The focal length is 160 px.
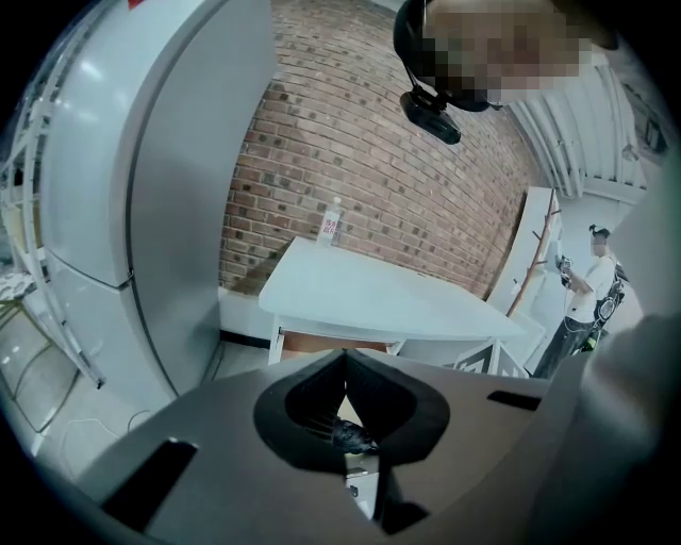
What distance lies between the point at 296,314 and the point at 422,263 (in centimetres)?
94.5

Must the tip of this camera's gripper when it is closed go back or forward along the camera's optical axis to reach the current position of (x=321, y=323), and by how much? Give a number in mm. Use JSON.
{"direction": "forward", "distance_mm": 197}

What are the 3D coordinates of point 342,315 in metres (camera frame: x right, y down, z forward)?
(0.000, 0.076, 0.261)

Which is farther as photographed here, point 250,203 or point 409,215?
point 409,215

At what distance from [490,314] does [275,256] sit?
111.9 centimetres

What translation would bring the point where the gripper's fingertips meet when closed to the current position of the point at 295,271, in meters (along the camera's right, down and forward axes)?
(-0.115, -0.049, 0.250)

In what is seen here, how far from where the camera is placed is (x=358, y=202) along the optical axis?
75.2 centimetres

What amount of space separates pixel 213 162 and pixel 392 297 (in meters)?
0.689

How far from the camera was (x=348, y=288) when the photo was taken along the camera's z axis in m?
0.379

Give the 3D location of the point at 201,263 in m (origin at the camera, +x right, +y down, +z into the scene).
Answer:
(-0.530, -0.025, 0.494)

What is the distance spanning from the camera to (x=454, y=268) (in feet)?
3.432

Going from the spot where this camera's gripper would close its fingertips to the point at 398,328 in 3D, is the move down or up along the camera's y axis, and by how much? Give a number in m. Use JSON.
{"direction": "down", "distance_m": 0.056}

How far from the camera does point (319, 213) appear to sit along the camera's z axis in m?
0.735

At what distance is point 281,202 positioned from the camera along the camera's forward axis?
0.681 metres

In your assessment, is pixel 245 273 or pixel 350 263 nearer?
pixel 350 263

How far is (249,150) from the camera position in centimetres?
56.0

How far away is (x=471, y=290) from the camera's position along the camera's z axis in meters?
1.190

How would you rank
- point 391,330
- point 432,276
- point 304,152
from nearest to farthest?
point 391,330, point 304,152, point 432,276

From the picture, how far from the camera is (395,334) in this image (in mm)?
358

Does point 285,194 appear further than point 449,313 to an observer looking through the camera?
Yes

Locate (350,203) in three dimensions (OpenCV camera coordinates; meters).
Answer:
(0.042, -0.323, 0.747)

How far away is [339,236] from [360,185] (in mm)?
271

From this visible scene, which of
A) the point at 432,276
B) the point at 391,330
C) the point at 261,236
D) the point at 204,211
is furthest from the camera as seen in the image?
the point at 432,276

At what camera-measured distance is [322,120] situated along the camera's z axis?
57.4 cm

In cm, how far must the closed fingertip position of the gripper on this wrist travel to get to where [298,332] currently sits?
24.7

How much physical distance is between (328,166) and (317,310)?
0.679m

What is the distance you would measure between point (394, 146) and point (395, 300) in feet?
2.515
